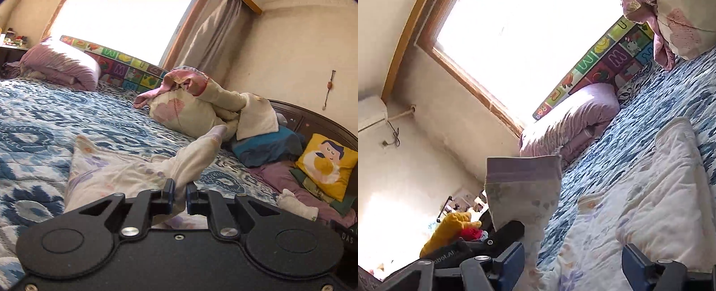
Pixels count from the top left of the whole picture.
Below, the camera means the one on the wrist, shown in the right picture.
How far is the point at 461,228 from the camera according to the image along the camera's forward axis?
0.689m

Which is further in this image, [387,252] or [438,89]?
[438,89]

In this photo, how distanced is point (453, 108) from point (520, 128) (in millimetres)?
711

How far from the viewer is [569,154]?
55.76 inches

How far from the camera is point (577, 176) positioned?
962 millimetres

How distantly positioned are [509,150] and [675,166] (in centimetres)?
208.9

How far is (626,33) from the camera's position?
1552 millimetres

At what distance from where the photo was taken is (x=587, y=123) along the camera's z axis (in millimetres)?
1325

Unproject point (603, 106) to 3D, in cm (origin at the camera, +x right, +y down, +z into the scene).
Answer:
(33.0, -20.4, 130.5)

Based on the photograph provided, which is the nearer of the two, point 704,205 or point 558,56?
point 704,205

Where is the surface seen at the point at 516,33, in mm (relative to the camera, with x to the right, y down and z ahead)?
(-178, -892, 1970)

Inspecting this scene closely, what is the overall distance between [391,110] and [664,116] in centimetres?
271.0

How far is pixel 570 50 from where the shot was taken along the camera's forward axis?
1.866 metres

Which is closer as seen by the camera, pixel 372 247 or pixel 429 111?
pixel 372 247

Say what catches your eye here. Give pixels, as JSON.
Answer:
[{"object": "window", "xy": [518, 23]}, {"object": "purple band", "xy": [523, 169]}]

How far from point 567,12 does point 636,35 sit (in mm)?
550

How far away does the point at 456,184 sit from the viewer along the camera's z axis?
2.407 metres

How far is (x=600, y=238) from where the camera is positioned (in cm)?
31.9
